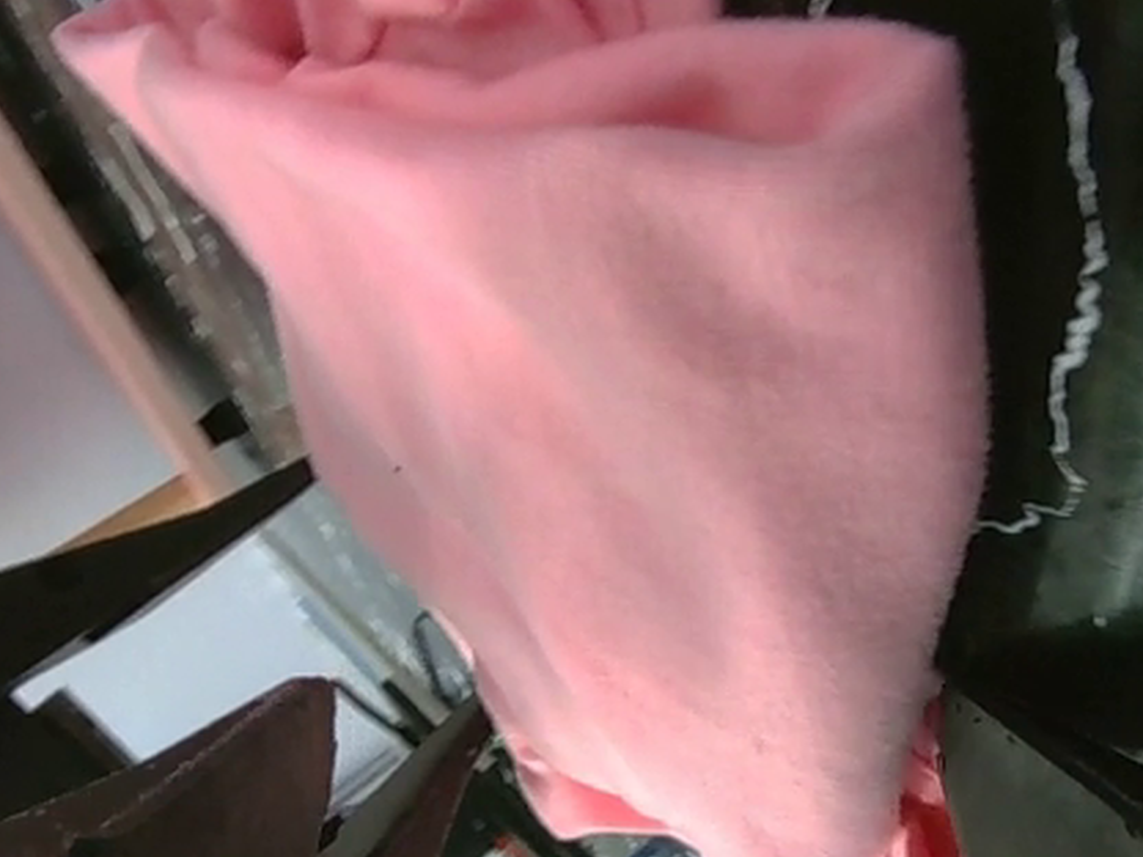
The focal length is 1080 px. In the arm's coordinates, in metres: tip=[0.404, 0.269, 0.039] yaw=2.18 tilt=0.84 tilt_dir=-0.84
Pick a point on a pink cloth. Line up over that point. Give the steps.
Pink cloth: at (616, 254)
Spot straight below the gripper: (802, 558)
Error right in the picture ≈ -0.007 m
Error up in the picture ≈ 0.069 m
Picture right, in the arm's axes = (cos(yaw), sin(yaw)) = (cos(2.18), sin(2.18)) = (-0.572, 0.820)
Picture up, in the arm's axes = (-sin(yaw), cos(yaw)) = (-0.820, -0.572)
Move = error right · picture right + error up · picture up = -0.007 · (-0.572, 0.820) + 0.069 · (-0.820, -0.572) = (-0.053, -0.045) m
New position = tip + move = (0.404, 0.269) + (-0.053, -0.045) = (0.351, 0.224) m
Distance to move = √((-0.053)² + (-0.045)²) = 0.070 m
Lined up before moving (within 0.02 m)? 0.070 ≥ 0.02, so no
